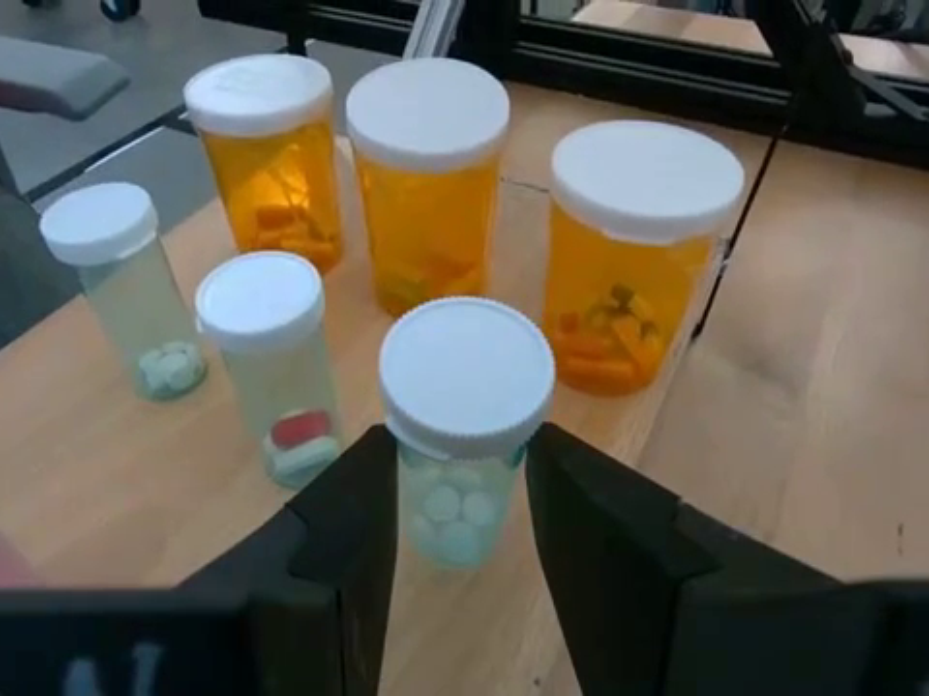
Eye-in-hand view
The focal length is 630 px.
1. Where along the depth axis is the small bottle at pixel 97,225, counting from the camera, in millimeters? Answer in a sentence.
The estimated depth of the small bottle at pixel 97,225 from the camera is 152 millimeters.
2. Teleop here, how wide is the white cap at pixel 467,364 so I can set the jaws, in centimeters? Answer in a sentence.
The white cap at pixel 467,364 measures 2.6 centimeters across.
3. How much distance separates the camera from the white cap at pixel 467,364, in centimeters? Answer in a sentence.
From the lens, the white cap at pixel 467,364 is about 9.4 centimeters away.
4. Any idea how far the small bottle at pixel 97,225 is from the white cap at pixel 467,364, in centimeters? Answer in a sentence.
The estimated distance from the white cap at pixel 467,364 to the small bottle at pixel 97,225 is 10.8 centimeters.
